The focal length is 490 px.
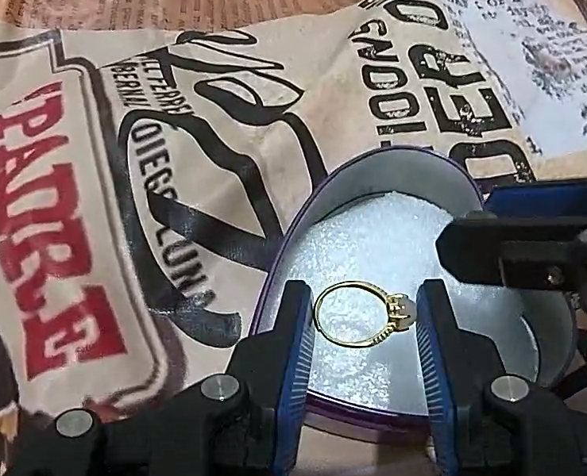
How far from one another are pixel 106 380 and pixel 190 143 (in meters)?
0.098

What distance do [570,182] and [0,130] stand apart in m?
0.220

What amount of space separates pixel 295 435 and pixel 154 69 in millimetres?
210

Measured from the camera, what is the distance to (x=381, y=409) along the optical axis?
124 mm

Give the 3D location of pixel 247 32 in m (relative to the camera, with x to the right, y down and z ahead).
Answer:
(-0.034, -0.134, 0.303)

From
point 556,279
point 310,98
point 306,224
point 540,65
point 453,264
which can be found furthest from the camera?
point 540,65

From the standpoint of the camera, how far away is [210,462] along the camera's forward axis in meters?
0.070

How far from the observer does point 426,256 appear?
16.2cm

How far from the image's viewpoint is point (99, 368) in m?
0.145

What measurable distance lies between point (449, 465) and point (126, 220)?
0.141 meters

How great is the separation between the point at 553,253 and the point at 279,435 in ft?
0.230

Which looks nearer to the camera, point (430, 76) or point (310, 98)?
point (310, 98)

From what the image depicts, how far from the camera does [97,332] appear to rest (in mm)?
150

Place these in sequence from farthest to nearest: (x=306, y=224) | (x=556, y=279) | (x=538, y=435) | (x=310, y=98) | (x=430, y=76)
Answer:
(x=430, y=76), (x=310, y=98), (x=306, y=224), (x=556, y=279), (x=538, y=435)

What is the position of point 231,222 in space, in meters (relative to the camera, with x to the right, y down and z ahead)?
(-0.023, -0.005, 0.180)

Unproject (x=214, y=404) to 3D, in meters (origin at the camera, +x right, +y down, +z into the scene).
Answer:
(-0.014, 0.029, 0.081)

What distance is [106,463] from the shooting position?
0.072 metres

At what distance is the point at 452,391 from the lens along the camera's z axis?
8.1cm

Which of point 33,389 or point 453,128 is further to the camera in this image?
point 453,128

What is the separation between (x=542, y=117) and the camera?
222 mm

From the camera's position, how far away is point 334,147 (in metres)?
0.202

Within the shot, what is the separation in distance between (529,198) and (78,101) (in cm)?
18.4

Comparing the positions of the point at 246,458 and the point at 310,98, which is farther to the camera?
the point at 310,98
